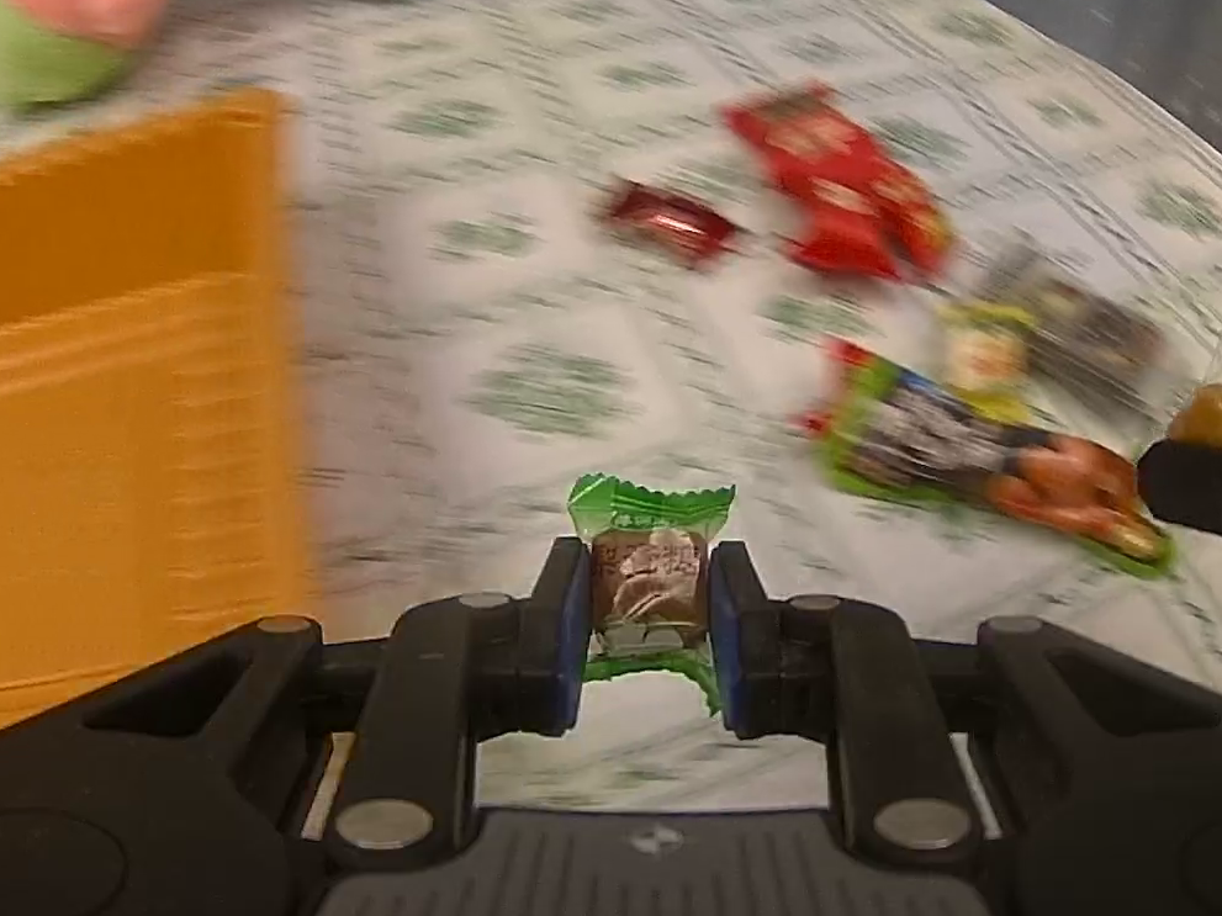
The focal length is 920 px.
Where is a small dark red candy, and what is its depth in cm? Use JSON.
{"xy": [676, 222], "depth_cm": 34.1}
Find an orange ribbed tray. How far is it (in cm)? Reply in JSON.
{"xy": [17, 478], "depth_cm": 26.3}
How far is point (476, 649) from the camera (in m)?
0.093
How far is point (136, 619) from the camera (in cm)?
22.9
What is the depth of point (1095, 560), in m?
0.246
